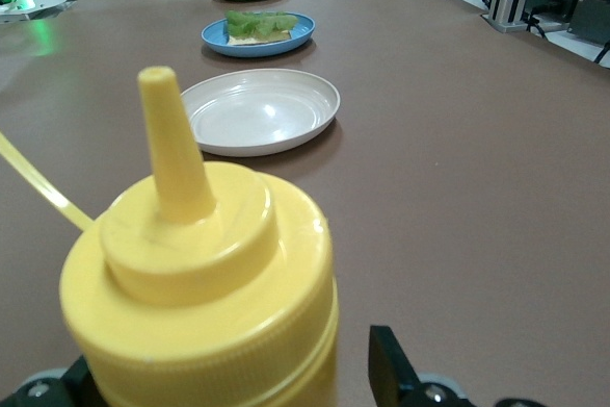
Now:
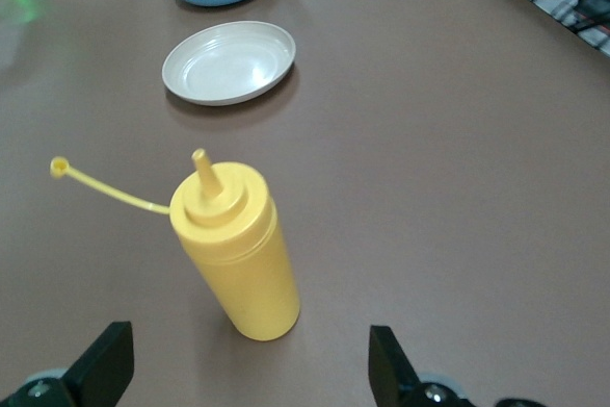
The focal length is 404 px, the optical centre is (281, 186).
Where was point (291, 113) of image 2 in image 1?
[332, 175]
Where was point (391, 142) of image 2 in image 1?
[481, 226]
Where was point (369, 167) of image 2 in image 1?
[452, 259]
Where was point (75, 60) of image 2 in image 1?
[73, 95]
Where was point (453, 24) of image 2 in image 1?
[537, 95]
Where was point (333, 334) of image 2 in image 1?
out of view
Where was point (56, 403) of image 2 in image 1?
on the gripper
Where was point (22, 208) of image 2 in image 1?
out of view
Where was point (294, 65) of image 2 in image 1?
[336, 120]
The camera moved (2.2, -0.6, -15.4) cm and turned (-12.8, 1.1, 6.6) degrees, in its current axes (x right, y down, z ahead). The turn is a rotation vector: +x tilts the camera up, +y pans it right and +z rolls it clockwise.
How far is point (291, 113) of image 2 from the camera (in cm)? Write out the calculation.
In image 1: (332, 175)
Lens distortion: small
Corrected for the turn = (332, 175) rotated by (12.8, -1.1, -6.6) degrees = (319, 77)
Shift in y = 77 - 113 = -36 px
Pixels from centre = 77 - 186 = -109 px
Depth = (focal length * move down - pixels from centre * move ahead) / shift = (404 * (-0.6) - (-109) * (-15.4)) / (-36) = (-242.4 - 1678.6) / (-36) = -1921 / (-36) = 53.4 cm
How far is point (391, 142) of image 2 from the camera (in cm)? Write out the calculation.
In image 1: (481, 226)
Lens distortion: small
Corrected for the turn = (481, 226) rotated by (12.8, -1.1, -6.6) degrees = (471, 113)
Shift in x = 471 - 391 = 80 px
Pixels from centre = 471 - 281 = 190 px
Depth = (focal length * move right - pixels from centre * move ahead) / shift = (404 * 2.2 - 190 * (-15.4)) / 80 = (888.8 - (-2926)) / 80 = 3814.8 / 80 = 47.7 cm
